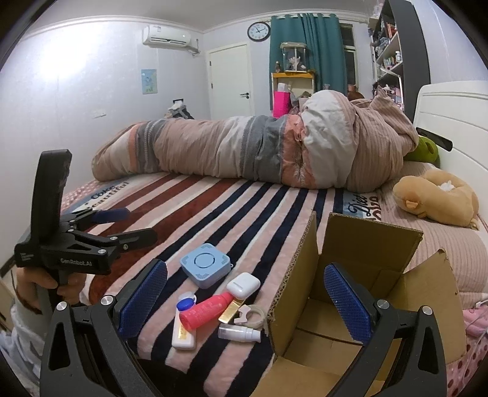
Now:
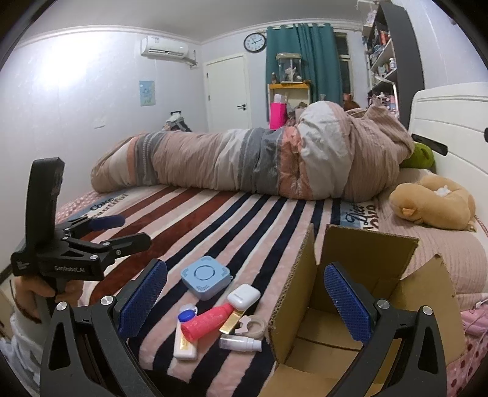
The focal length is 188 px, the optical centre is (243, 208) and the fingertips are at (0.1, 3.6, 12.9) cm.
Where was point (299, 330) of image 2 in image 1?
[299, 322]
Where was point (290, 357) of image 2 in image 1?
[289, 349]
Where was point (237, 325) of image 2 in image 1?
[236, 314]
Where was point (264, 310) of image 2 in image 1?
[264, 299]
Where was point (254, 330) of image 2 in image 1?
[253, 320]
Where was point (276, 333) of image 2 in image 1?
[275, 324]
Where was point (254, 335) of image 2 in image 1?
[254, 325]
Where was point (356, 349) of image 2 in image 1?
[357, 343]
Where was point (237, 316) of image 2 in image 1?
[237, 305]
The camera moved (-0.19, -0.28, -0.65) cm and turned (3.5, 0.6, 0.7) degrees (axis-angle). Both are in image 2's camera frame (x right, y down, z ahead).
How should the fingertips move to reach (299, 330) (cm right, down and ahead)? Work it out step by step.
Match in image 1: (299, 322)
Lens distortion: too large to triangulate
Depth ≈ 24.2 cm
Right of the camera ≈ 9.0 cm
Down from the camera ≈ 19.4 cm
Offset = (right, down, depth) − fingertips = (9.0, 19.4, 24.2) − (0.1, 3.6, 12.9) = (8.9, 15.8, 11.3) cm
Between the fingers? no
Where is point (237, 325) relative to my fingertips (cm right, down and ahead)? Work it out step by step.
Match in image 1: (236, 314)
Lens distortion: too large to triangulate
Depth ≈ 26.1 cm
Right of the camera ≈ -0.9 cm
Down from the camera ≈ 18.8 cm
Offset = (right, down, depth) − fingertips = (-0.9, 18.8, 26.1) − (0.1, 3.6, 12.9) = (-1.0, 15.2, 13.2) cm
Between the fingers? no
